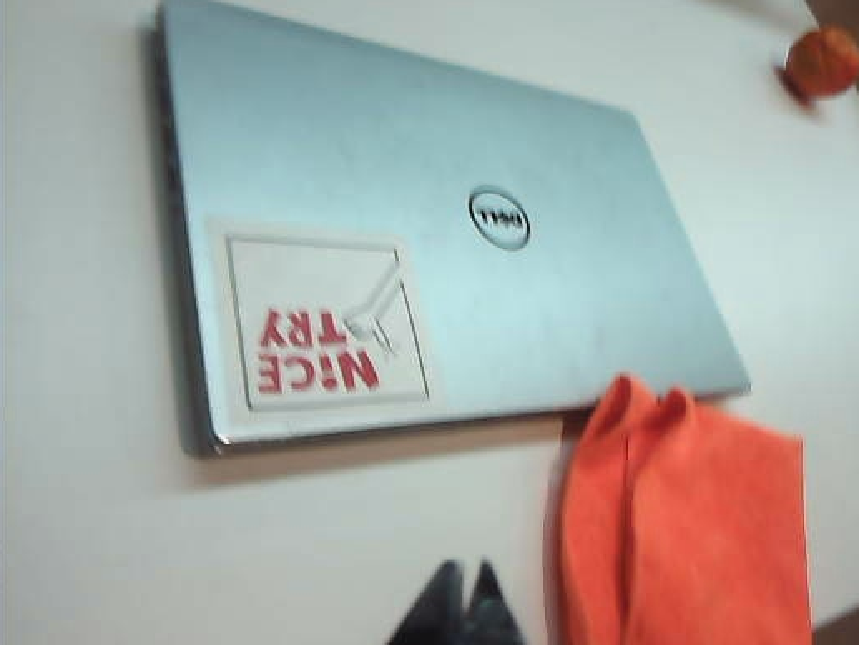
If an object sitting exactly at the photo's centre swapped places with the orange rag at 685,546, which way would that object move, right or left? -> right
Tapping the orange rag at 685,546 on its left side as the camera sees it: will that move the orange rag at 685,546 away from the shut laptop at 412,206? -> yes
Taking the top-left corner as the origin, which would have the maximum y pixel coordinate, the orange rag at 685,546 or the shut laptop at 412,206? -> the orange rag
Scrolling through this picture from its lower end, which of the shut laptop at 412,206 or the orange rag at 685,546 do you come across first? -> the orange rag
